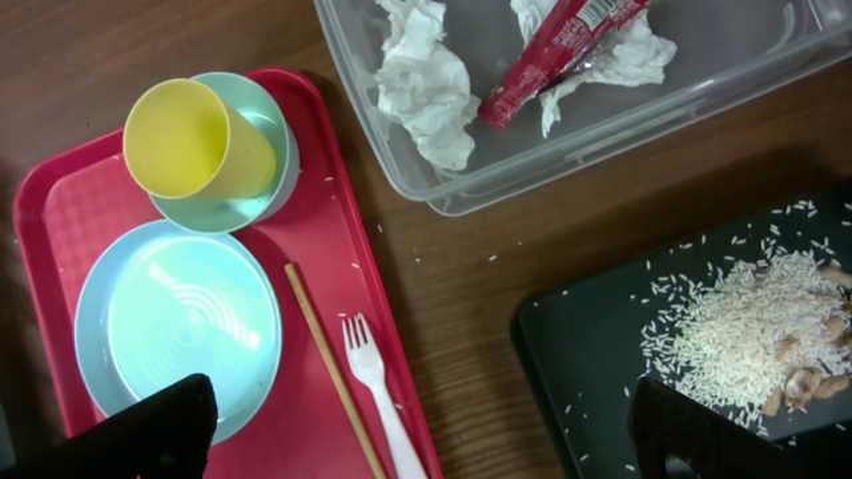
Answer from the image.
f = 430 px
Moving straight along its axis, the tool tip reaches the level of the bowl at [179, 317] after 0.225 meters.
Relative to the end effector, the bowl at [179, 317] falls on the left.
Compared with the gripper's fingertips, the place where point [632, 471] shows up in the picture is lower.
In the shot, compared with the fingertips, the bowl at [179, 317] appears higher.
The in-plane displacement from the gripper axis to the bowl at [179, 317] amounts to 0.204 meters to the left and 0.138 meters down.
